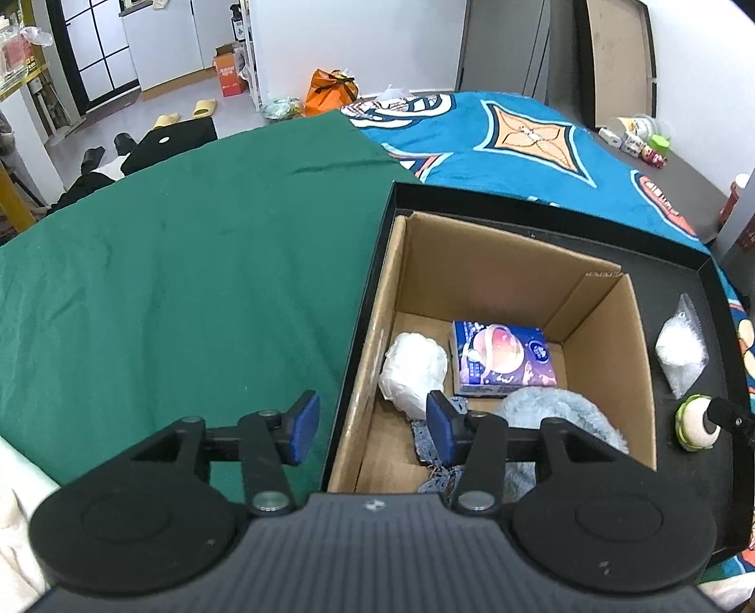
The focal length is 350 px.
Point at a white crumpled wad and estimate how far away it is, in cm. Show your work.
Pixel: (415, 368)
Edges: (392, 404), (434, 340)
Span in pixels = sqrt((434 - 392)^2 + (404 - 340)^2) = 77 px
True span: about 4.2 cm
Depth = focal length * true span / span in pixels = 350 * 4.2 / 77 = 19.1 cm
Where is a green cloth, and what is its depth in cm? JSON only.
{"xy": [189, 283], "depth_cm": 28.5}
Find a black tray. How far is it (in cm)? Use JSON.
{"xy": [661, 264], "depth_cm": 28.2}
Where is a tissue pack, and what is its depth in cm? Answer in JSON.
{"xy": [500, 359], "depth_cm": 20.1}
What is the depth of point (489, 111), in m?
0.459
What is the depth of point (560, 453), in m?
0.072
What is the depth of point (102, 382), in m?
0.228
